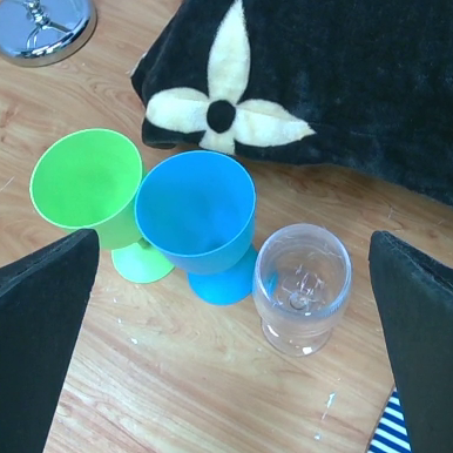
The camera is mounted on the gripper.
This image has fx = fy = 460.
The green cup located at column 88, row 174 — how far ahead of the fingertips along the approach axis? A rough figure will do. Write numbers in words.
Seventeen centimetres.
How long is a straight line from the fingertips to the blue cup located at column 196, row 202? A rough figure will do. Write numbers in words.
Twenty-two centimetres.
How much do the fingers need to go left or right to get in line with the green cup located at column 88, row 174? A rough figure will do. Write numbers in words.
Left: thirteen centimetres.
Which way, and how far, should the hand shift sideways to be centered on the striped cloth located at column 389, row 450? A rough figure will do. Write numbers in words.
Right: twelve centimetres.
